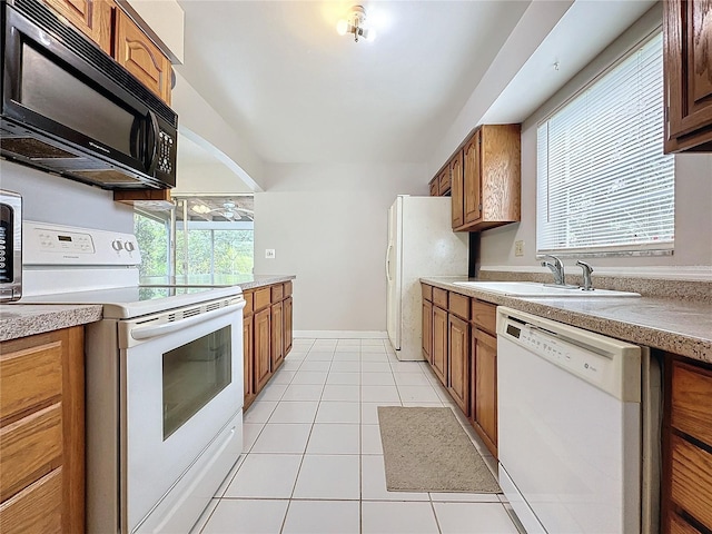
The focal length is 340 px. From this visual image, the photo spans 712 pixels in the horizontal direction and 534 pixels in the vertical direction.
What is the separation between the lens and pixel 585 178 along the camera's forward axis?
6.69 feet

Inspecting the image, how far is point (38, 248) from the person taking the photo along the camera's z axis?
1271mm

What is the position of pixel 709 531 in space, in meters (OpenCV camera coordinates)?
(0.63, 0.47, 0.61)

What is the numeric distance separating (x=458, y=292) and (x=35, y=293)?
81.8 inches

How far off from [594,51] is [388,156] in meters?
2.84

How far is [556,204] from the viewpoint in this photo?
231cm

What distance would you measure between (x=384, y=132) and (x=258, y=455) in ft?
10.7

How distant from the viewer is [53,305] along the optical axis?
0.92m

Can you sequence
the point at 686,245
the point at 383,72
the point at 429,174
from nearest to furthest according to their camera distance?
the point at 686,245, the point at 383,72, the point at 429,174

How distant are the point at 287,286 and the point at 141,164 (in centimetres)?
207

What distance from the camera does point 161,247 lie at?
505 cm

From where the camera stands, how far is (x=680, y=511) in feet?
2.22

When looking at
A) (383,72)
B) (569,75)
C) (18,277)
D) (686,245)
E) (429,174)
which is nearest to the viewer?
(18,277)

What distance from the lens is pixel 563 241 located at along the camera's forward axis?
2221 millimetres

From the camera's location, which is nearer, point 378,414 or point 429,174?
point 378,414

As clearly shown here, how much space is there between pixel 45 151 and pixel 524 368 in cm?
187

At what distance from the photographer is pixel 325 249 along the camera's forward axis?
477 cm

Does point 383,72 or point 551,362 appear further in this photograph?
point 383,72

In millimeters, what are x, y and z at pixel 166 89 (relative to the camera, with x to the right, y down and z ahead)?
(-1000, -935, 1785)

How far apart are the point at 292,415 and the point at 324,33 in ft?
8.13

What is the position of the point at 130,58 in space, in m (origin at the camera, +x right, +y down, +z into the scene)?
(-0.99, -0.92, 1.49)

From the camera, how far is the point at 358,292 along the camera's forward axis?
187 inches

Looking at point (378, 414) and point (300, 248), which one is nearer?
point (378, 414)
